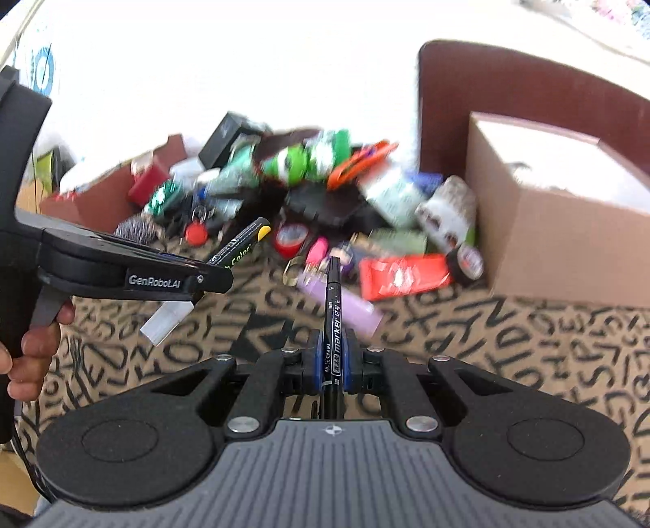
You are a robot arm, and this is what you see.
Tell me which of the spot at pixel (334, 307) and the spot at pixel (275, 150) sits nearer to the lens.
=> spot at pixel (334, 307)
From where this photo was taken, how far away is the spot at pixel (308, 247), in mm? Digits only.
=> 329
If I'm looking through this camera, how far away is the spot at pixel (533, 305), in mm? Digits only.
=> 253
